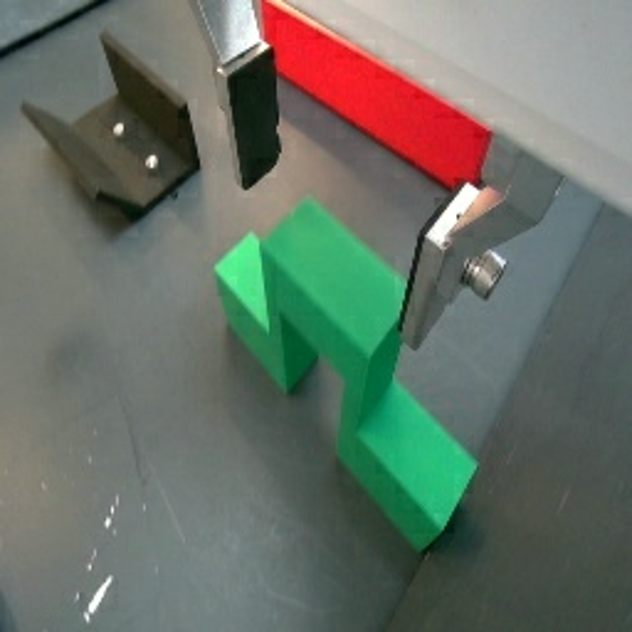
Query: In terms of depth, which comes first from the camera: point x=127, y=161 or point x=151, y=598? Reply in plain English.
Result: Of point x=127, y=161 and point x=151, y=598, the lower depth value goes to point x=151, y=598.
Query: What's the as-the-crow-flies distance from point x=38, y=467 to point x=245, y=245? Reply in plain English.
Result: distance from point x=38, y=467 to point x=245, y=245 is roughly 157mm
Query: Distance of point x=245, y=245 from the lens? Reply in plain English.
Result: The photo places point x=245, y=245 at a depth of 237mm.
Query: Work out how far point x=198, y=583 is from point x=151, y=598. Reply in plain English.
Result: Point x=151, y=598 lies at a distance from point x=198, y=583 of about 24mm.
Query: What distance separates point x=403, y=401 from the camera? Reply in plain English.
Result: The camera is separated from point x=403, y=401 by 193mm.
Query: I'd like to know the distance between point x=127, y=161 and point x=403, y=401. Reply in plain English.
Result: The actual distance between point x=127, y=161 and point x=403, y=401 is close to 279mm.
